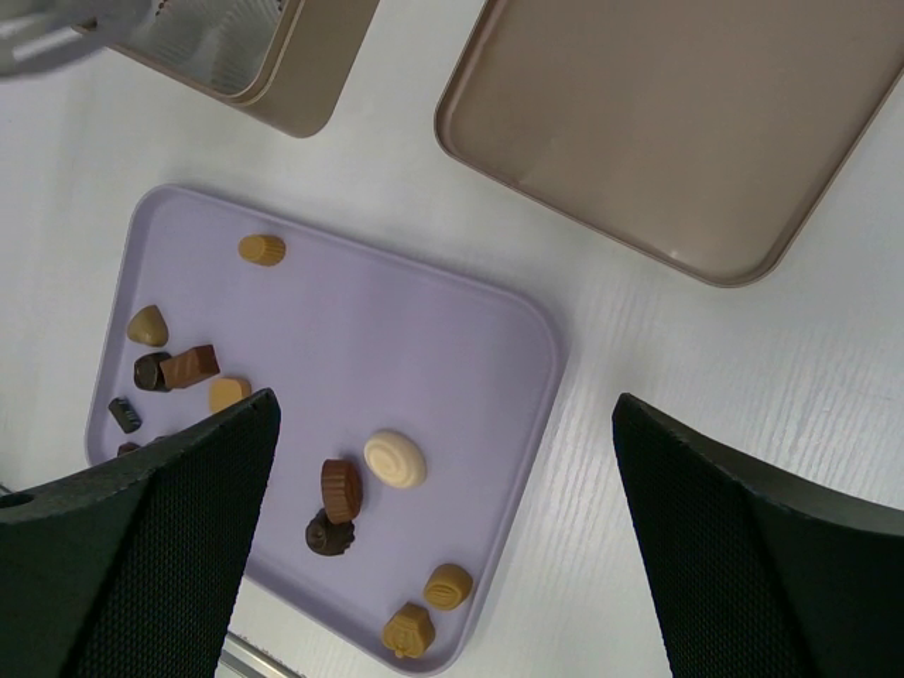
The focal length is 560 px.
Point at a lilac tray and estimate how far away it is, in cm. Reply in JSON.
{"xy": [369, 339], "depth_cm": 31.9}
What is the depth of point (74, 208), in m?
0.414
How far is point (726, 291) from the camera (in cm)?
25.3
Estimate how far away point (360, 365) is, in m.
0.321
